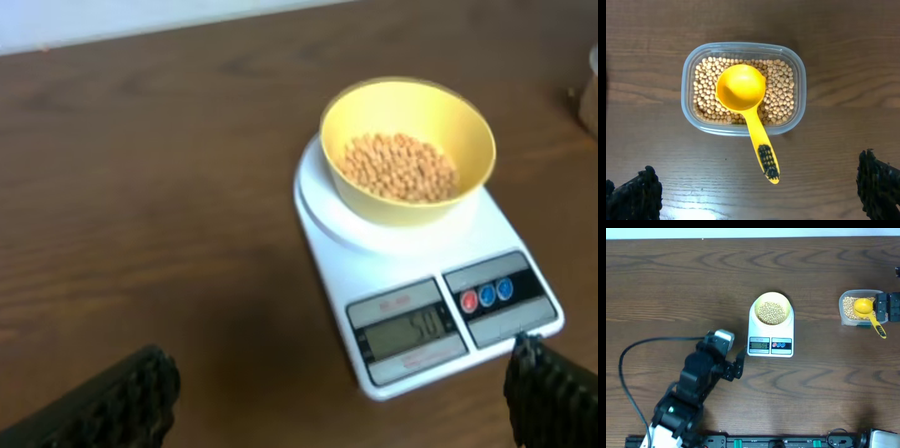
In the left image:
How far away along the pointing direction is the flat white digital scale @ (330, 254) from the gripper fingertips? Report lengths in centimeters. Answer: about 18.1 centimeters
